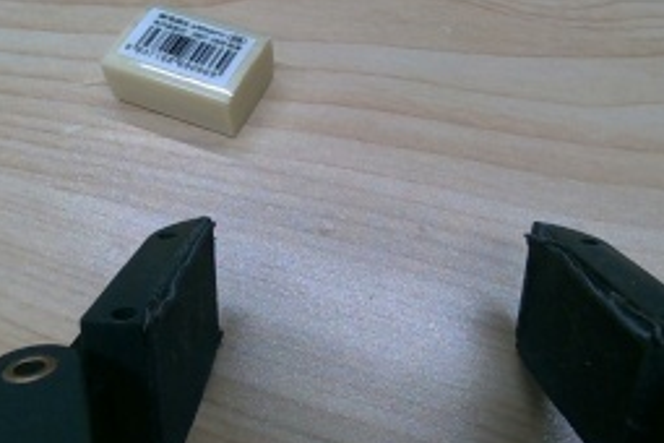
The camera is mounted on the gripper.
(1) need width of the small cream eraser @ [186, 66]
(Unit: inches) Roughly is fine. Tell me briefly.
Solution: The span of the small cream eraser @ [186, 66] from edge to edge is 1 in.
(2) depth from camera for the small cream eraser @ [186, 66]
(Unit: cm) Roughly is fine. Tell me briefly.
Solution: From where the picture was taken, the small cream eraser @ [186, 66] is about 12 cm away.
